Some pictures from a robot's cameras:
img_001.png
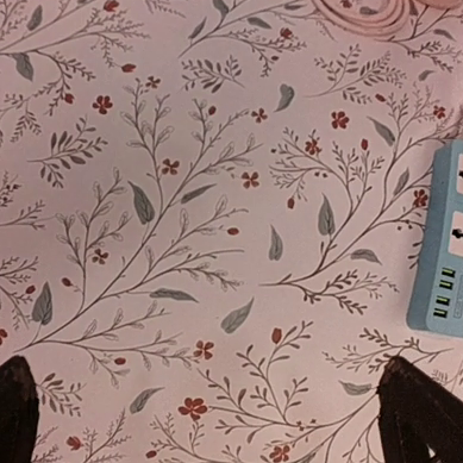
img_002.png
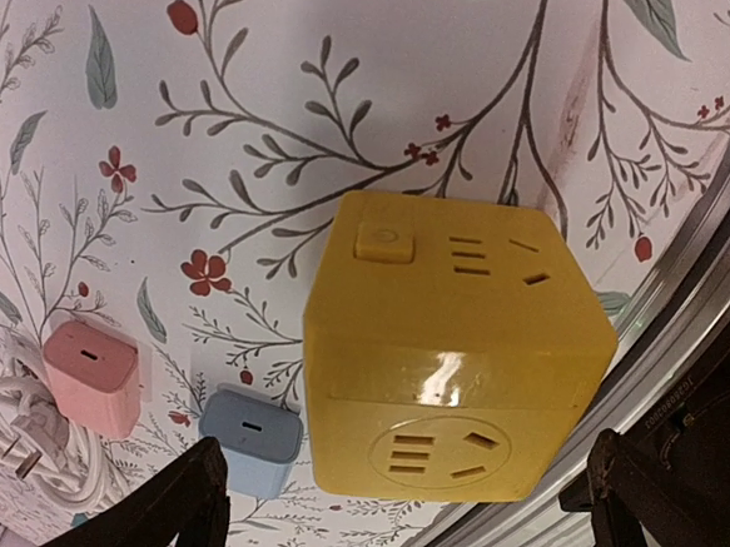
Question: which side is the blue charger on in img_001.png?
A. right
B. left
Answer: A

